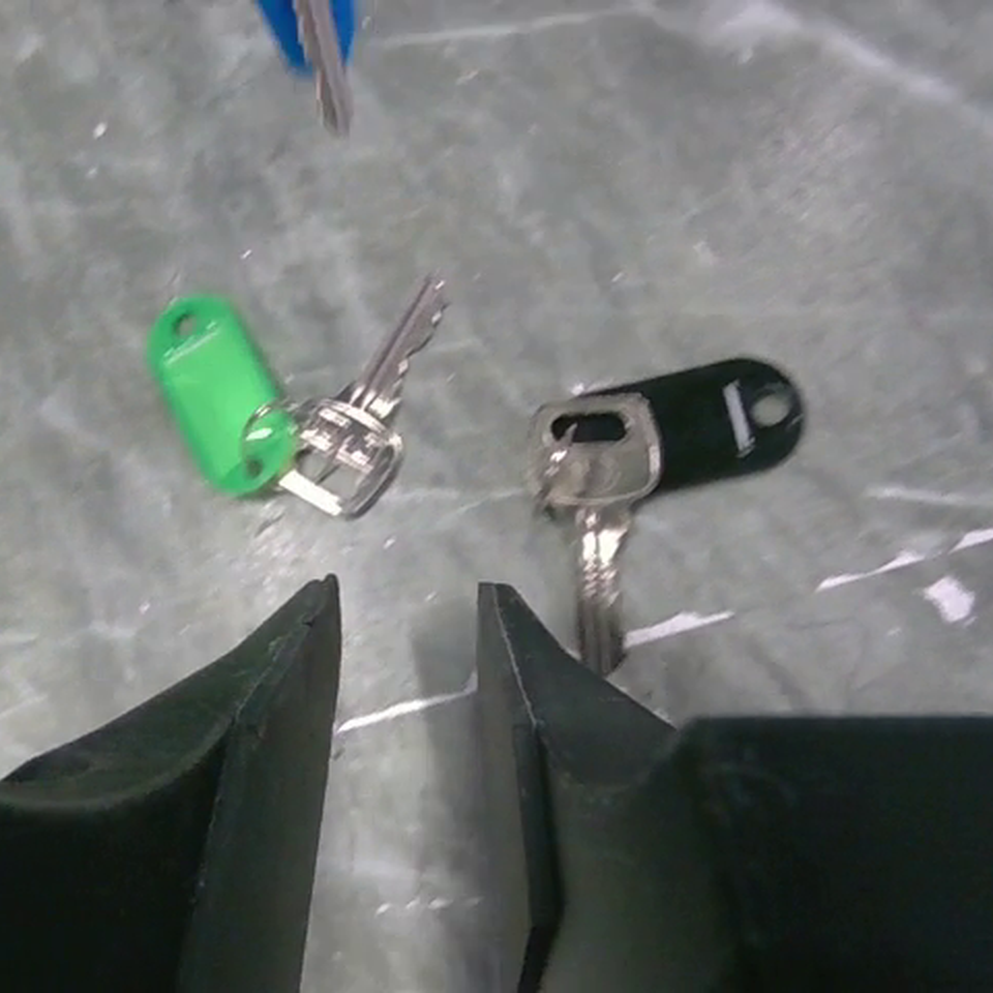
**Which side of the blue-tagged key at <315, 61>, right or left in the image, would need padding to protect it from a sideways knock against the black tag at <729, 412>?**
right

**Which way would a fan aimed from the black tag at <729, 412> at the blue-tagged key at <315, 61> push the air, right or left as seen by the camera?**
left

**Sweeping sideways from the photo's centre, which direction gets you to the edge without ever passing the green-tagged key at <205, 360>, right or left?**
right

**If I widen the canvas only on the side opposite where the green-tagged key at <205, 360> lies relative to the gripper, do I extend the right or left edge?**
right

**Scanning the photo from top to bottom, which of the black tag at <729, 412> or the blue-tagged key at <315, 61> would you reach first?**
the blue-tagged key

